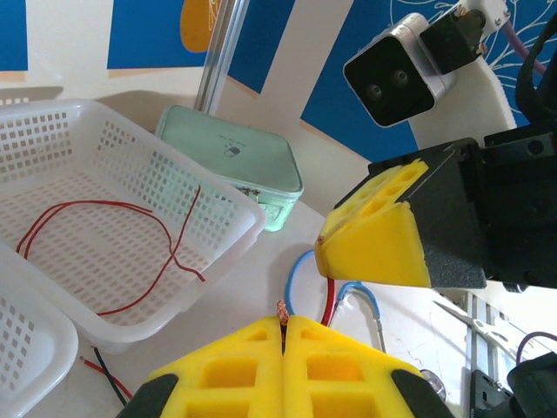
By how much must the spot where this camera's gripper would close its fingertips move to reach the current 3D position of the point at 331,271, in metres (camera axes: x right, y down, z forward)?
(0.019, -0.010, 0.044)

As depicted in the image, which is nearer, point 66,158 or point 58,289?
point 58,289

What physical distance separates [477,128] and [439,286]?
0.279 feet

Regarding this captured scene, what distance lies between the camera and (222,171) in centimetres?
53.8

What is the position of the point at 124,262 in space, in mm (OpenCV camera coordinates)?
(-198, 69, 436)

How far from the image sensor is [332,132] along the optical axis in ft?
2.388

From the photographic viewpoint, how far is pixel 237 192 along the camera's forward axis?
476 millimetres

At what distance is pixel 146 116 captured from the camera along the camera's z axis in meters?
0.717

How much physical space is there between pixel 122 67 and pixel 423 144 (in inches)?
22.75

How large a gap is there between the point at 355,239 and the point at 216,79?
749mm

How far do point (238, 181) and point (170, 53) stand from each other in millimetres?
336

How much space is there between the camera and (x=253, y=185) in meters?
0.535

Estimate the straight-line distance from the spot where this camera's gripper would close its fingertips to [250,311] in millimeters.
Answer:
381

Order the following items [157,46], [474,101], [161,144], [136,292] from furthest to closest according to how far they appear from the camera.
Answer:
[157,46], [161,144], [136,292], [474,101]

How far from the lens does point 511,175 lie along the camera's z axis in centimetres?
14.6

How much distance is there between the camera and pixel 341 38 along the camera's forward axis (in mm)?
657

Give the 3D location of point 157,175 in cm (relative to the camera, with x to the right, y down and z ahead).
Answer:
(-17.9, -4.9, 50.5)

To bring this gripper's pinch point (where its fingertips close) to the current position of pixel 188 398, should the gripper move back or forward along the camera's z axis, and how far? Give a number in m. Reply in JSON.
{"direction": "back", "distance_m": 0.034}

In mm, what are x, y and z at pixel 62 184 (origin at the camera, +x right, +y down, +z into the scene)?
(-318, -36, 498)

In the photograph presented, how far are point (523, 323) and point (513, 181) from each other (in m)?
0.705

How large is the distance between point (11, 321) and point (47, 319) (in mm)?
36

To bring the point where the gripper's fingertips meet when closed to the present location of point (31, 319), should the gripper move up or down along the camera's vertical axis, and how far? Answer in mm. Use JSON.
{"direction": "down", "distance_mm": 48}

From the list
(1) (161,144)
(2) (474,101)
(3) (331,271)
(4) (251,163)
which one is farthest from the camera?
(4) (251,163)

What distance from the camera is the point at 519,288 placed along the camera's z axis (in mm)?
150

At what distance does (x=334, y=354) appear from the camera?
7.2 cm

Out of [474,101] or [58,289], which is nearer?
[474,101]

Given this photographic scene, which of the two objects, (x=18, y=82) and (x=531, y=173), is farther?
(x=18, y=82)
